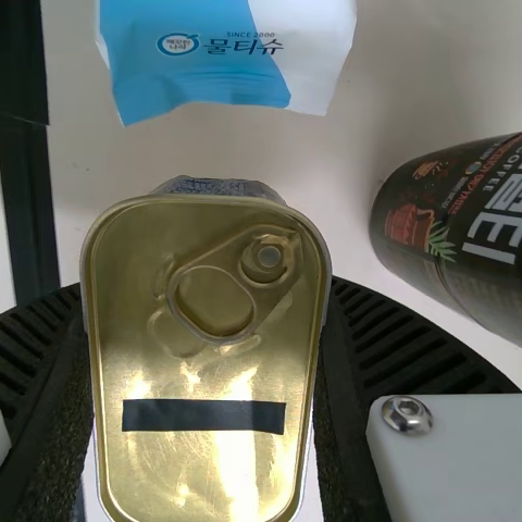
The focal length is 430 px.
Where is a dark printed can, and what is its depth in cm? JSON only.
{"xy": [480, 222], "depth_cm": 12.7}
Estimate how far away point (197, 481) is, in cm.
10.2
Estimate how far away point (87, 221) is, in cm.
17.6
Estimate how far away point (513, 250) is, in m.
0.114
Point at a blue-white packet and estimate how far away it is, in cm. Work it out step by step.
Pixel: (272, 53)
Edge pixels: (106, 62), (343, 62)
Span in the image = 343 − 106 = 237 px
True span ≈ 7.9 cm
Depth = focal length × true span / span in the image = 430 × 7.9 / 237 = 14.3 cm
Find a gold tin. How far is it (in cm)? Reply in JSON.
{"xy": [207, 276], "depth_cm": 9.6}
